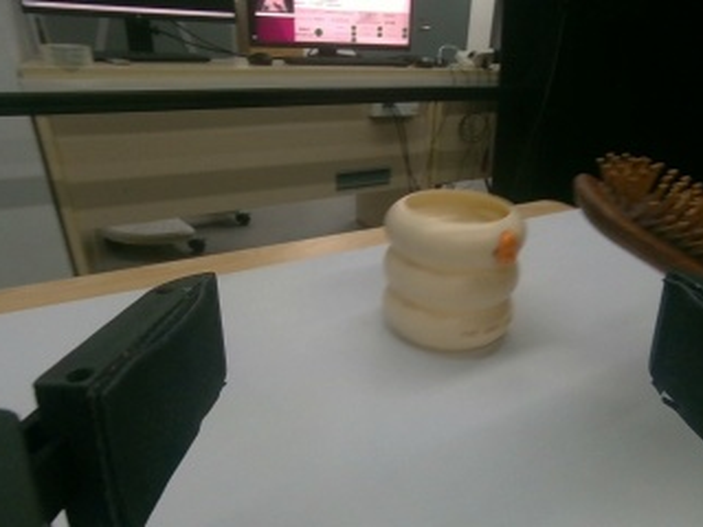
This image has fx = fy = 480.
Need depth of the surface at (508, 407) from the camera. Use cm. ~29.3 centimetres
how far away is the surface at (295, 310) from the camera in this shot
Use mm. ~400 millimetres
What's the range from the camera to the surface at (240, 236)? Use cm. ~213.6 centimetres
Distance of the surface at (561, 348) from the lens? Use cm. ~35.0 centimetres
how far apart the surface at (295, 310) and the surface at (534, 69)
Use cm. ~134.2 centimetres
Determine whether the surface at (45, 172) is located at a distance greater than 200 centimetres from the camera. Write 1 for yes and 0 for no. 0
